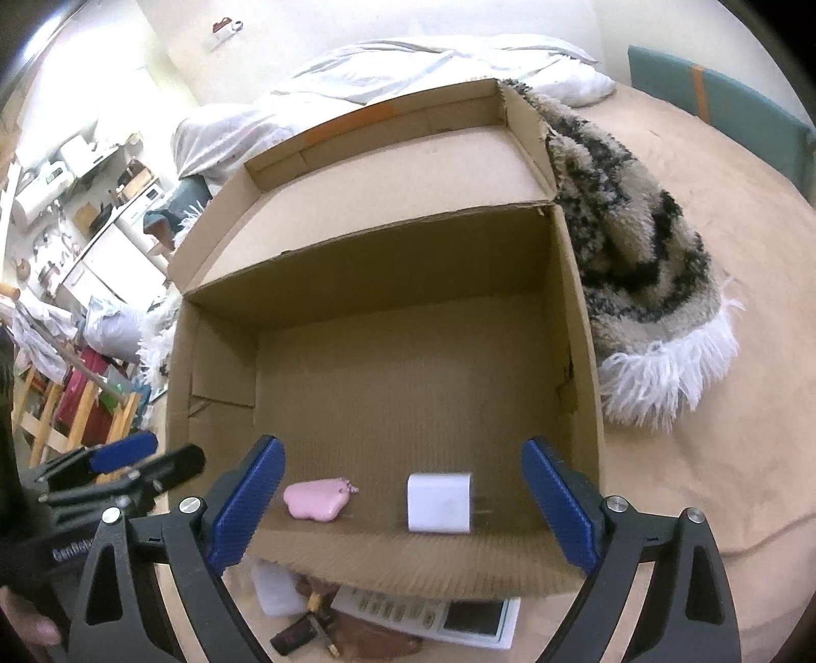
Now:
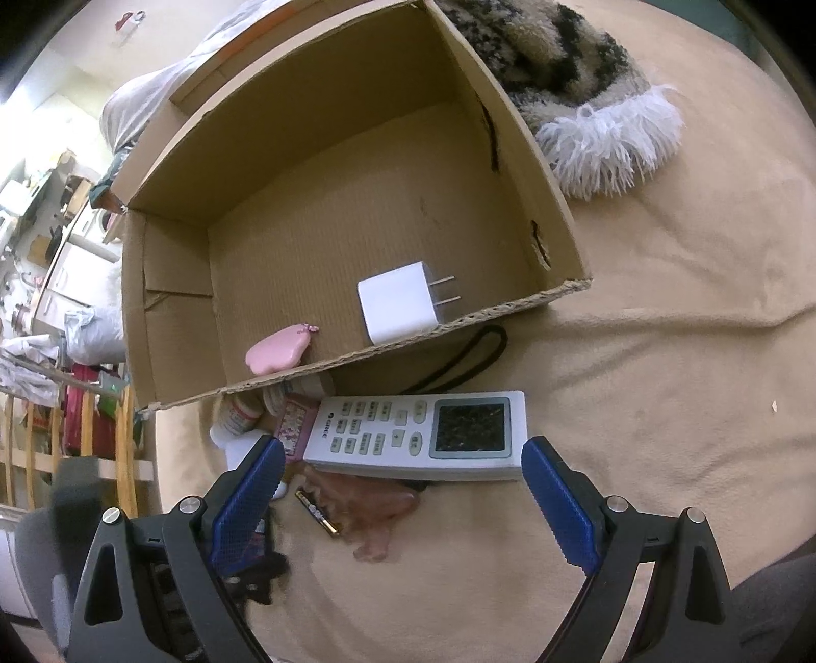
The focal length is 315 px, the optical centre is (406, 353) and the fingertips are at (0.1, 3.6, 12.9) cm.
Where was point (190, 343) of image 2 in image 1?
[227, 453]
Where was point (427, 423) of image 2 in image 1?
[438, 612]
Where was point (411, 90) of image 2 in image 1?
[502, 281]
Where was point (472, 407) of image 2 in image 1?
[476, 605]
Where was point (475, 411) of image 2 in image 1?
[478, 612]
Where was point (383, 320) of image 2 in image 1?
[424, 518]
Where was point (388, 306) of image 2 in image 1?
[432, 507]
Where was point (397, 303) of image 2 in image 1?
[440, 507]
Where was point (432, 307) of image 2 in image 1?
[468, 520]
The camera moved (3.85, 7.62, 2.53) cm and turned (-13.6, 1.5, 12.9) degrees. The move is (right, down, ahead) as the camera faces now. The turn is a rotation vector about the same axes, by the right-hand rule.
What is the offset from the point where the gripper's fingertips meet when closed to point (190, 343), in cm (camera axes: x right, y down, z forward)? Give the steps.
Same point in image 1: (227, 453)
Lens distortion: too large to triangulate
Depth by eye ≈ 23.1 cm
Right of the camera ≈ -19.1 cm
Down from the camera ≈ -0.9 cm
From the fingertips = (right, down, depth) − fingertips = (-19.1, -0.9, 23.1) − (0.1, 3.6, 12.9) = (-19.2, -4.5, 10.2) cm
Between the fingers? no
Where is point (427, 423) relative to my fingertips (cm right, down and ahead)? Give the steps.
Same point in image 1: (438, 612)
Lens distortion: too large to triangulate
Depth by eye ≈ 16.0 cm
Right of the camera = (x − centre x) × depth ÷ focal length = (427 − 406) × 16.0 ÷ 315 = 1.1 cm
Down from the camera = (y − centre y) × depth ÷ focal length = (423 − 353) × 16.0 ÷ 315 = 3.6 cm
From the fingertips = (right, down, depth) − fingertips = (1.1, 3.6, 16.0) − (0.1, 3.6, 12.9) = (1.0, 0.0, 3.1) cm
Between the fingers? no
